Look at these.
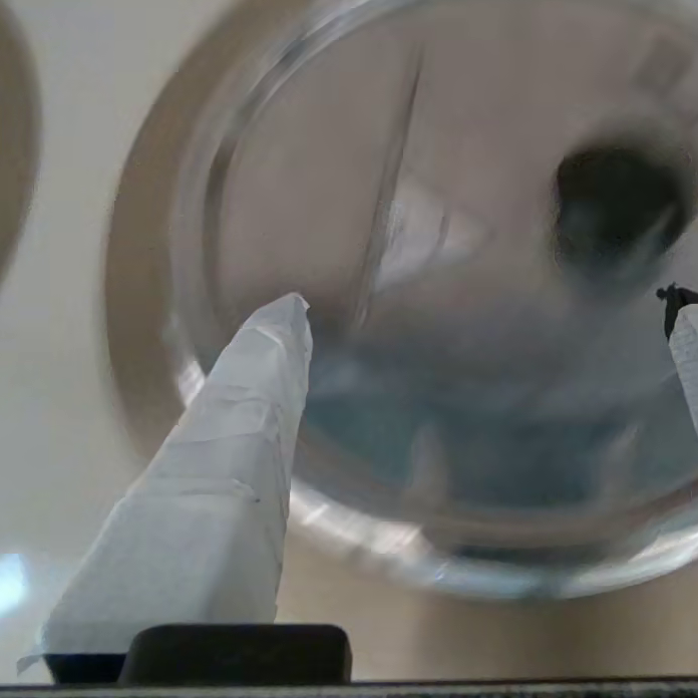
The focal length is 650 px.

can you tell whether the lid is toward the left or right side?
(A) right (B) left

A

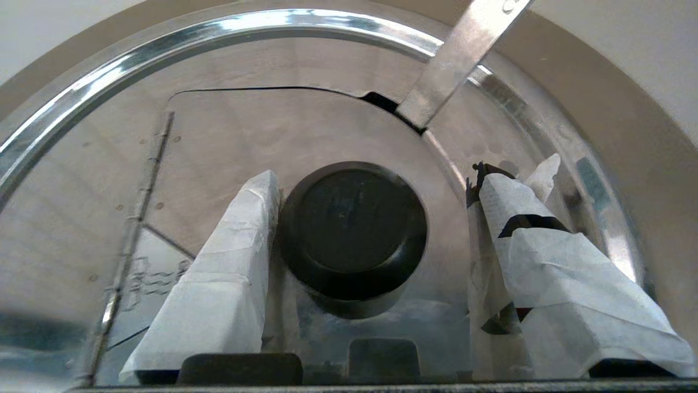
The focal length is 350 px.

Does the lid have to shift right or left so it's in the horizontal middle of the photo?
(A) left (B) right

B

